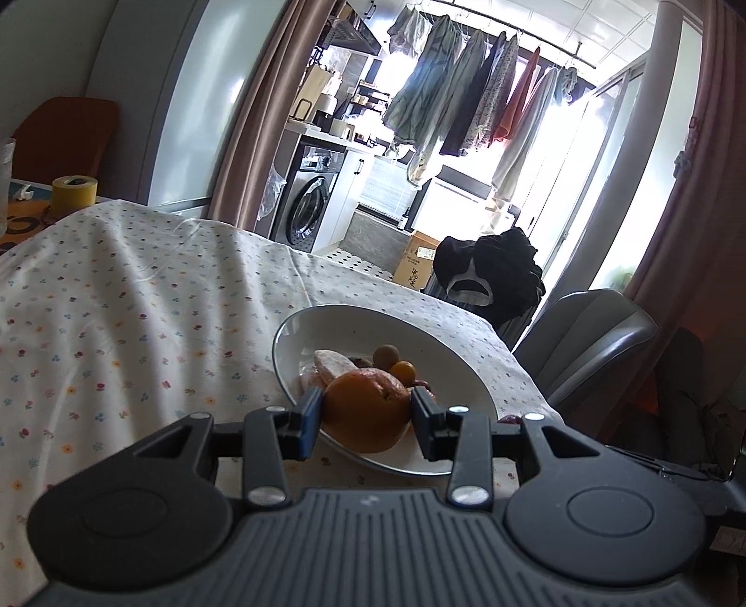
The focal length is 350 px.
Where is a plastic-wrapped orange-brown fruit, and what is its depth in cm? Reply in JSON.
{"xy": [366, 413], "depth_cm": 12.6}
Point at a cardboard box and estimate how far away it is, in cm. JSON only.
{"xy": [413, 272], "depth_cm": 248.7}
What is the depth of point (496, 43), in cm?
158.8
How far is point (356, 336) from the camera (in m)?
0.35
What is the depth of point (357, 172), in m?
2.37
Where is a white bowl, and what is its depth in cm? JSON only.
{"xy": [348, 329], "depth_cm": 35.1}
